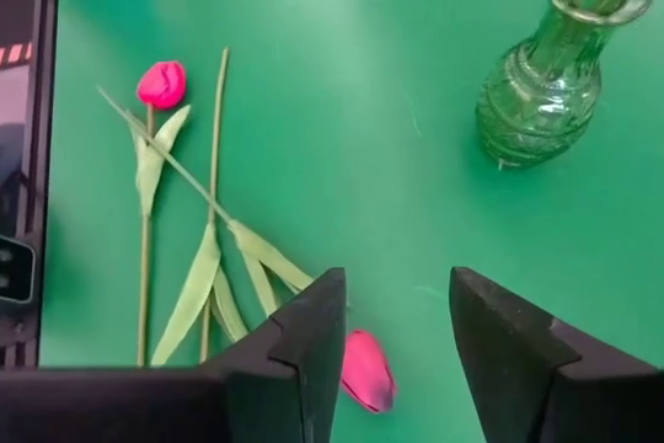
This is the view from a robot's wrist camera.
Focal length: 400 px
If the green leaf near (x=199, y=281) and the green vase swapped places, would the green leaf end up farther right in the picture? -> Yes.
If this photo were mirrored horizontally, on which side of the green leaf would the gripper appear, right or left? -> Left.
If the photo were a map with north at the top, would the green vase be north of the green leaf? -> Yes.
